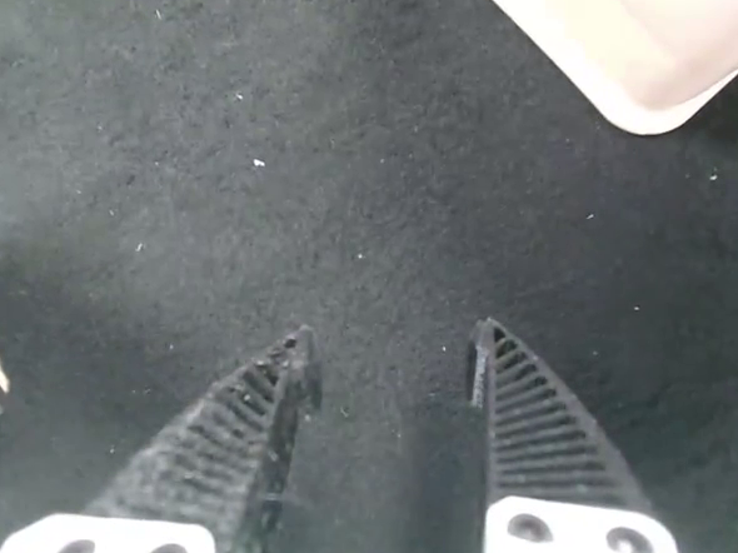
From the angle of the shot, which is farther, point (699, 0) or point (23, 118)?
point (23, 118)

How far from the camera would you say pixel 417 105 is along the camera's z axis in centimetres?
18.4

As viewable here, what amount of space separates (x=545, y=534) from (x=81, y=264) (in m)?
0.156

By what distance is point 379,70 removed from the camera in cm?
18.5

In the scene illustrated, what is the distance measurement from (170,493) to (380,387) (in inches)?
3.77

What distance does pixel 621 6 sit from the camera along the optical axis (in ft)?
0.493

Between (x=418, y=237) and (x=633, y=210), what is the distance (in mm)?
68

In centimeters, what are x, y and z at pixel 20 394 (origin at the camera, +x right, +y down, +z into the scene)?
(-10.6, 3.6, 17.2)

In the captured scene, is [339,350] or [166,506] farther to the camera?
[339,350]

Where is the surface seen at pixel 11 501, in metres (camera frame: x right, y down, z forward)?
(-0.106, 0.067, 0.168)

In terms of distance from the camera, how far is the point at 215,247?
178mm

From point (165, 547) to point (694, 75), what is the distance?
163 mm

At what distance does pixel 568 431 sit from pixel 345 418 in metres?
0.087

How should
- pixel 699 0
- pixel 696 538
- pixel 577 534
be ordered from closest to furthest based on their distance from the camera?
pixel 577 534 < pixel 699 0 < pixel 696 538

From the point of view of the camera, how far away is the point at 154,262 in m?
0.177

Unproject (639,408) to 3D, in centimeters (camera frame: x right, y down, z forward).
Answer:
(8.1, 4.0, 17.4)

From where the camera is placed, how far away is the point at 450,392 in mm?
174

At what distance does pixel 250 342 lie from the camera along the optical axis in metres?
0.174

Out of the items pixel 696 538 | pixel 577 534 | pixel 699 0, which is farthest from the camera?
pixel 696 538

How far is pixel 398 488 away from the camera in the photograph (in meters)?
0.170

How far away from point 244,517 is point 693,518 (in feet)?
0.485

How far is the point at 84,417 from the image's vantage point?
0.562 feet

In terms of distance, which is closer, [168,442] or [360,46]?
[168,442]
